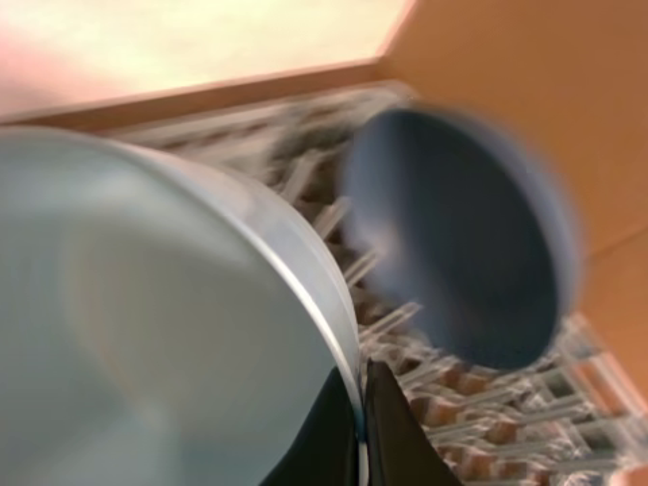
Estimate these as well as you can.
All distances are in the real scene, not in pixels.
| distance point (635, 174) to point (227, 137) | 424 millimeters |
| point (516, 320) depth estimate | 290 millimeters |
| point (635, 174) depth value | 449 millimeters |
| point (8, 432) depth | 133 millimeters |
